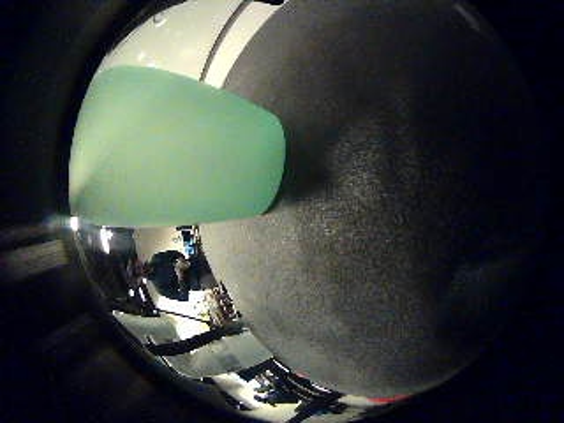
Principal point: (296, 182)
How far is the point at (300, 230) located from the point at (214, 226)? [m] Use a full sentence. Going straight from the point at (300, 230) to the point at (214, 226) covers 0.228 meters.
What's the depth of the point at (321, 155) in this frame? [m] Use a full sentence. The distance between the lens and the point at (321, 155) is 0.066 meters.
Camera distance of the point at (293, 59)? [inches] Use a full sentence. Along the camera's viewing axis, the point at (293, 59) is 3.8 inches out.
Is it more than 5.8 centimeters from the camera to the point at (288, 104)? yes
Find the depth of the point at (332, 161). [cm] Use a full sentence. Relative to the camera, the point at (332, 161) sits at a depth of 6.2 centimeters.
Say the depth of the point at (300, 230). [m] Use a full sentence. The distance from the camera to the point at (300, 230) is 0.070 meters.
